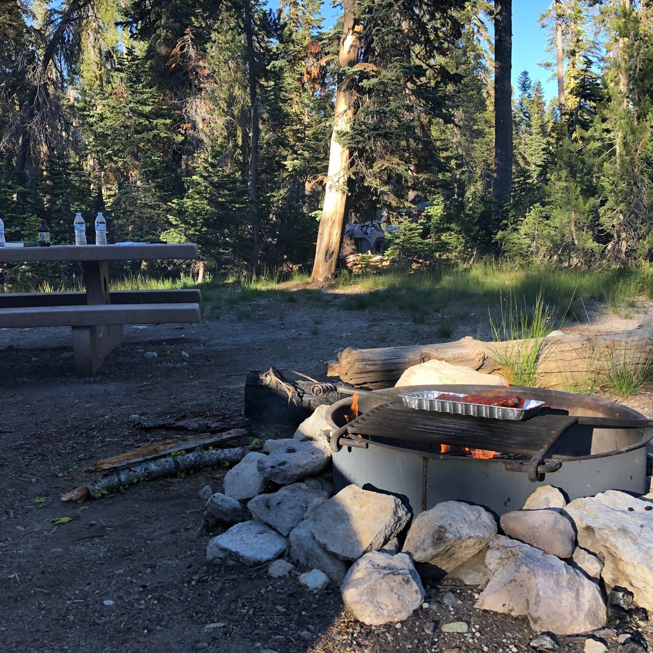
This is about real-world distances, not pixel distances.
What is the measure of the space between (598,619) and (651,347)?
2.97 m

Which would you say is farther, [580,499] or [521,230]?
[521,230]

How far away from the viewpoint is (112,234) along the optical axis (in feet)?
52.5

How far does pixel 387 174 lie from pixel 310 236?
373 centimetres

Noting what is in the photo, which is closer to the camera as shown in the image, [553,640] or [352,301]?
[553,640]

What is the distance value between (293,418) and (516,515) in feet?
5.92

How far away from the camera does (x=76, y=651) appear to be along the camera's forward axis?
6.59 feet

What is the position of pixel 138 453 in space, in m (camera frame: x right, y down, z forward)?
(-0.99, 0.67, 3.46)

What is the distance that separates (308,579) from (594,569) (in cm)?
100

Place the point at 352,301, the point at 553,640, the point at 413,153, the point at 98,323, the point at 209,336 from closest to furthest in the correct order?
1. the point at 553,640
2. the point at 98,323
3. the point at 209,336
4. the point at 352,301
5. the point at 413,153

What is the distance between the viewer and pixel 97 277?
5977mm

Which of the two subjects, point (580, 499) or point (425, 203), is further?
point (425, 203)

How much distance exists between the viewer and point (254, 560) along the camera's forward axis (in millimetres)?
2453

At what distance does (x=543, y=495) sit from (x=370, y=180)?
9.26m

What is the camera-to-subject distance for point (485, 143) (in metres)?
34.6

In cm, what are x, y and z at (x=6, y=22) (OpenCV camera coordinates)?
(-628, -597, 1287)

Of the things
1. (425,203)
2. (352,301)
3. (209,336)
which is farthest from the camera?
(425,203)

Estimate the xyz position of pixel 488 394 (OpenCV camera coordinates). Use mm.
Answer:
(844, 352, 3406)

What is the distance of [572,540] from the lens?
2328 millimetres

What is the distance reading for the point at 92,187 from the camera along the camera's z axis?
610 inches

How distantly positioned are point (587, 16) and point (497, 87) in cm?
1406

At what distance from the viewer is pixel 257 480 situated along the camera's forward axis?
289cm

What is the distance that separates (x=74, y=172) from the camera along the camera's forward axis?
44.0 ft
